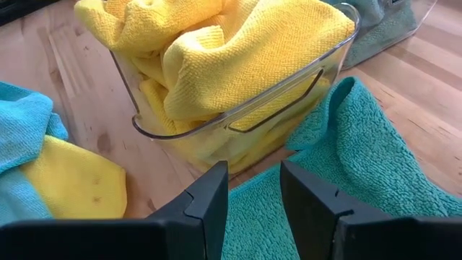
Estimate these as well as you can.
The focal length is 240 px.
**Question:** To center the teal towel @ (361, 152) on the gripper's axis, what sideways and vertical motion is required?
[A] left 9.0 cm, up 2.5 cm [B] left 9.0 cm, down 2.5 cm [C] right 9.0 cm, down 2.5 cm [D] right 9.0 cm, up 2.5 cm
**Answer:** [C] right 9.0 cm, down 2.5 cm

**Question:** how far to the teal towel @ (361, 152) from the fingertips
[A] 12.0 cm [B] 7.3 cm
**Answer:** [A] 12.0 cm

